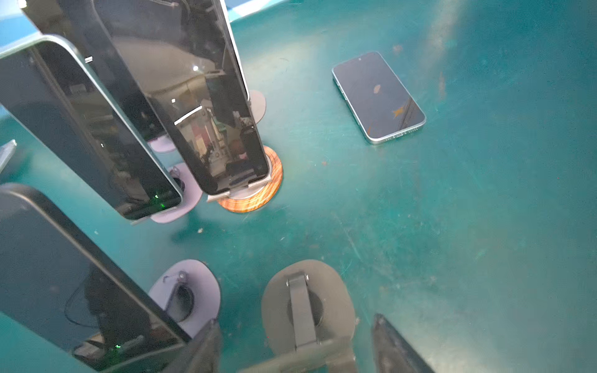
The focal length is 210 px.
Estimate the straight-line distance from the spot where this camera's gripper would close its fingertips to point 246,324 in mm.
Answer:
122

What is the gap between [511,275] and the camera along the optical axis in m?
0.173

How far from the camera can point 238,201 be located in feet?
0.794

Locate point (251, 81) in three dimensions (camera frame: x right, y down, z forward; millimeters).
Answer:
(-72, -195, 346)

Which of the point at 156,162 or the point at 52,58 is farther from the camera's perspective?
the point at 156,162

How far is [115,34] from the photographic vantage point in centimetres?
12.6

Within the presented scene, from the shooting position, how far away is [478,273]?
17.8 cm

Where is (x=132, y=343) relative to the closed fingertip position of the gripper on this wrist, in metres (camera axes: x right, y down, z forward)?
(-0.107, 0.033, 0.044)

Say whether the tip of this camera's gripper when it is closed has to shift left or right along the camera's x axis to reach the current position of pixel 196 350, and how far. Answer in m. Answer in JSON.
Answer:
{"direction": "left", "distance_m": 0.035}

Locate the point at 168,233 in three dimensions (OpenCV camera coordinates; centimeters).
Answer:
(-15.2, 2.9, 25.3)

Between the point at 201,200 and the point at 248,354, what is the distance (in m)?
0.171

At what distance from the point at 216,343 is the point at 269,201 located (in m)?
0.158

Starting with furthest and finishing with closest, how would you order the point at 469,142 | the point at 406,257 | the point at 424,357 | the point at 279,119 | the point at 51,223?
the point at 279,119
the point at 469,142
the point at 406,257
the point at 424,357
the point at 51,223

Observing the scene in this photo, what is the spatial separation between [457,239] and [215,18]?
25.0 centimetres

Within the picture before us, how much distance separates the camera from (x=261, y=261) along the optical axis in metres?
0.218

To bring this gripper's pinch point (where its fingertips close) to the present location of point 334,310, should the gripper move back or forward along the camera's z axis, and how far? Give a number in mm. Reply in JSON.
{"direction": "forward", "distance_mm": 92}

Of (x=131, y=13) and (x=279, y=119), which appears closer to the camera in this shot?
(x=131, y=13)

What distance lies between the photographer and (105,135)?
0.559 ft

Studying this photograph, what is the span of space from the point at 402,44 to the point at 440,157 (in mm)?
198

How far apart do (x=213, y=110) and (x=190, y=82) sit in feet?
0.070

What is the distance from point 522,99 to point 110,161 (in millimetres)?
431

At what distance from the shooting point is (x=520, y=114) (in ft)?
0.758

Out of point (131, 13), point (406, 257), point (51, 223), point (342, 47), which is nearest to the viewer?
point (51, 223)

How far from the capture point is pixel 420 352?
16.4cm

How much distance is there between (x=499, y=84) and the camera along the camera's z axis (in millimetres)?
252

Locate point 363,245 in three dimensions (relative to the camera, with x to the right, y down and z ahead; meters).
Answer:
(0.068, 0.035, 0.205)

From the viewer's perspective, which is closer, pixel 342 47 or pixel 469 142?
pixel 469 142
